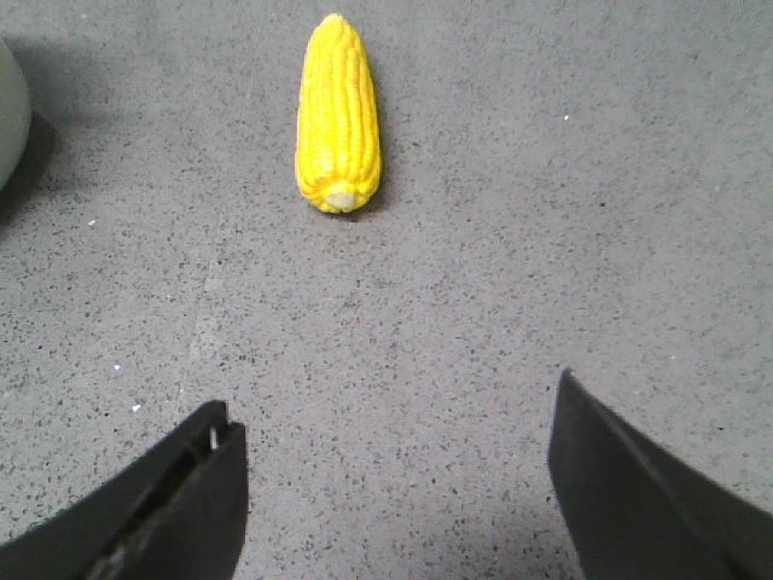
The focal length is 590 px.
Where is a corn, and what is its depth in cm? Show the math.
Position in the image: (339, 150)
Edges: (298, 113), (376, 113)
Size in the image = 376 - 298 = 78 px
Physical size ≈ 4.8 cm
Distance from the camera = focal length * physical size / size in the image = 590 * 4.8 / 78 = 36.3 cm
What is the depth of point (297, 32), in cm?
48.7
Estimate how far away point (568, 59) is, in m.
0.46
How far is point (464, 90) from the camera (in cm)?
44.0
